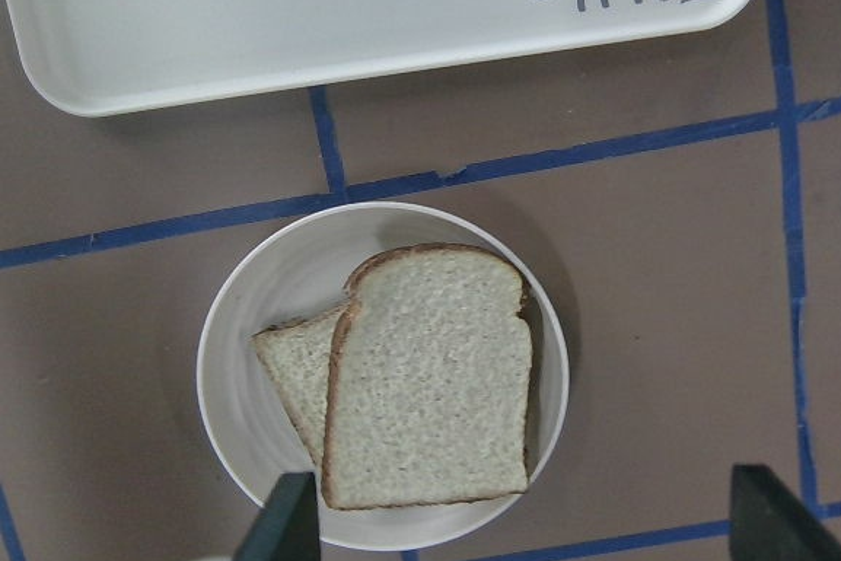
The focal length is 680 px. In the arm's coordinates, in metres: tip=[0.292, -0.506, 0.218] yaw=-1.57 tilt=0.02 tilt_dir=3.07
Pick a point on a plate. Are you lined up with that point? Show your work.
Plate: at (293, 276)
Going straight down, the gripper lands at: (494, 306)
Gap right in the picture ≈ -0.108 m
Gap up in the picture ≈ 0.012 m
Picture right, in the arm's axes = (cos(yaw), sin(yaw)) = (cos(-1.57), sin(-1.57)) = (0.001, -1.000)
Picture up, in the arm's axes = (-sin(yaw), cos(yaw)) = (1.000, 0.001)
Move = gap right × picture right + gap up × picture up = -0.108 × (0.001, -1.000) + 0.012 × (1.000, 0.001) = (0.012, 0.108) m
Target = tip + move = (0.292, -0.506) + (0.012, 0.108) = (0.304, -0.398) m
Length of the move = √(0.012² + 0.108²) = 0.109 m
Lined up (within 0.02 m)? 0.109 ≥ 0.02, so no
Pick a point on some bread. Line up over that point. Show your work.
Bread: at (432, 340)
Going straight down, the gripper lands at: (494, 306)
Gap right in the picture ≈ -0.031 m
Gap up in the picture ≈ -0.015 m
Picture right, in the arm's axes = (cos(yaw), sin(yaw)) = (cos(-1.57), sin(-1.57)) = (0.001, -1.000)
Picture up, in the arm's axes = (-sin(yaw), cos(yaw)) = (1.000, 0.001)
Move = gap right × picture right + gap up × picture up = -0.031 × (0.001, -1.000) + (-0.015) × (1.000, 0.001) = (-0.015, 0.031) m
Target = tip + move = (0.292, -0.506) + (-0.015, 0.031) = (0.277, -0.475) m
Length of the move = √((-0.015)² + 0.031²) = 0.034 m
Already lined up (within 0.02 m)? 0.034 ≥ 0.02, so no
